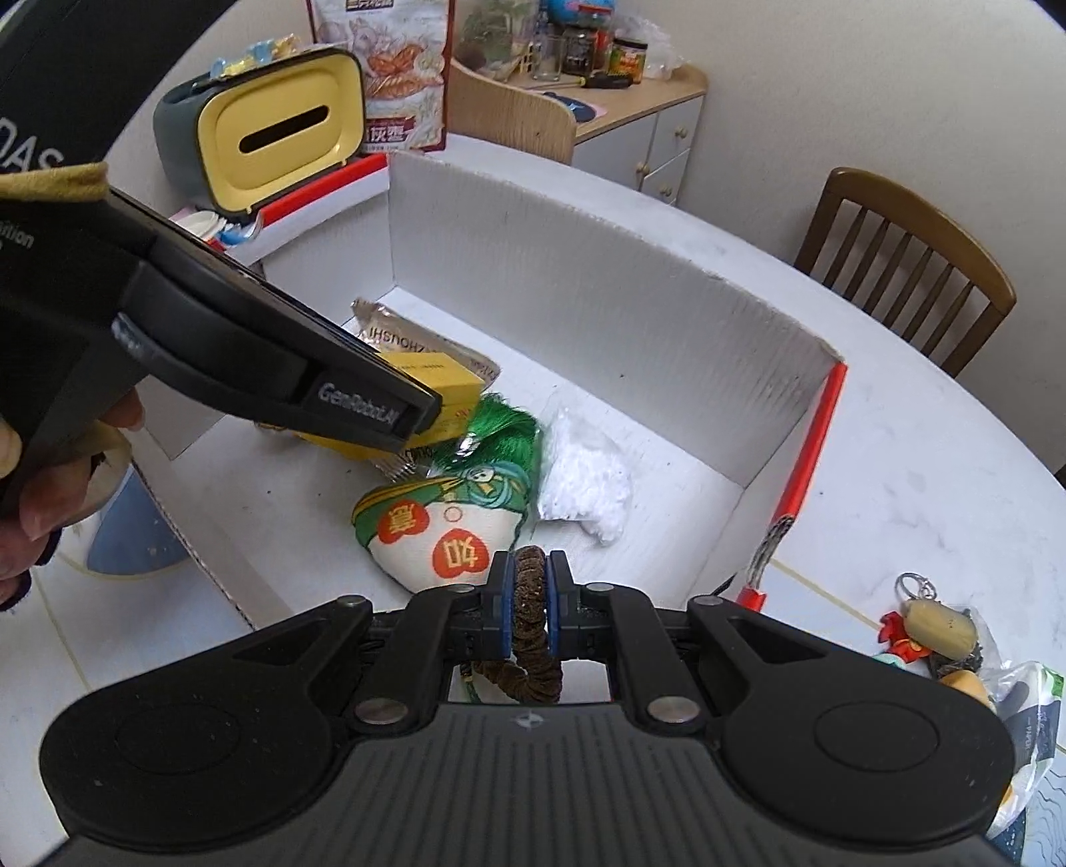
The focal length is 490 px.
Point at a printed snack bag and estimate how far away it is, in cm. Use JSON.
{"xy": [401, 43], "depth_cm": 36.5}
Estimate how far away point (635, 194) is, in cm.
45.9
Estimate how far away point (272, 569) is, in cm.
21.8
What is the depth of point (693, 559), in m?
0.241
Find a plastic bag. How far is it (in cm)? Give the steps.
Location: (586, 483)
Edges: (541, 458), (632, 494)
Size in pixels = sqrt((632 - 541)^2 + (494 - 458)^2) = 98 px
True size: about 4.8 cm
Distance from the camera = focal length * true size / size in pixels = 490 * 4.8 / 98 = 24.0 cm
